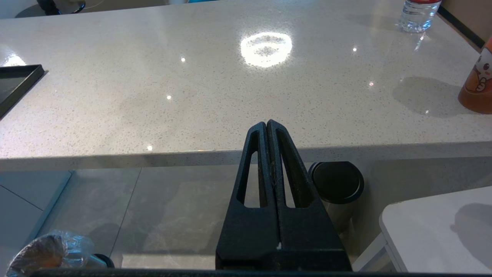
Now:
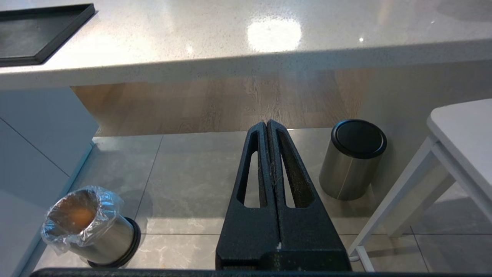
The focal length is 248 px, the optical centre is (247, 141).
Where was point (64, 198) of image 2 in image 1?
[29, 245]
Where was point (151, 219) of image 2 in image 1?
[126, 256]
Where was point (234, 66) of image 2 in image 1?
[172, 161]
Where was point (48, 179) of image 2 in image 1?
[19, 217]
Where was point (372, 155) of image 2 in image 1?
[348, 200]
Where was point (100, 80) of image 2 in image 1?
[34, 169]
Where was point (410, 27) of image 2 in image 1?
[363, 117]
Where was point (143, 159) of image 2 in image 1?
[122, 188]
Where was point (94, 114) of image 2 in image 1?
hidden
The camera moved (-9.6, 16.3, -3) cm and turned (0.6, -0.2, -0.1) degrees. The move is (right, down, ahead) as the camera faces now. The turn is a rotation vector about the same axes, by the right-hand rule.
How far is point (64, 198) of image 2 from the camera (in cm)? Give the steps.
Match in image 1: (29, 245)
Lens distortion: small
Corrected for the turn = (29, 245) rotated by (-0.6, 0.2, 0.1) degrees = (29, 247)
Shift in y = 247 − 198 = 49 px
Pixels from centre = 247 − 141 = 106 px
Depth = (focal length × move down − pixels from centre × move ahead) ÷ shift = (248 × 16.3 − 106 × (-3)) ÷ 49 = (4042.4 − (-318)) ÷ 49 = 4360.4 ÷ 49 = 89.0 cm
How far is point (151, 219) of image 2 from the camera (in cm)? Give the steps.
Match in image 1: (126, 256)
Lens distortion: small
Corrected for the turn = (126, 256) rotated by (-0.6, 0.2, 0.1) degrees = (126, 259)
Shift in y = 259 − 219 = 40 px
Pixels from centre = 259 − 141 = 118 px
Depth = (focal length × move down − pixels from centre × move ahead) ÷ shift = (248 × 16.3 − 118 × (-3)) ÷ 40 = (4042.4 − (-354)) ÷ 40 = 4396.4 ÷ 40 = 109.9 cm
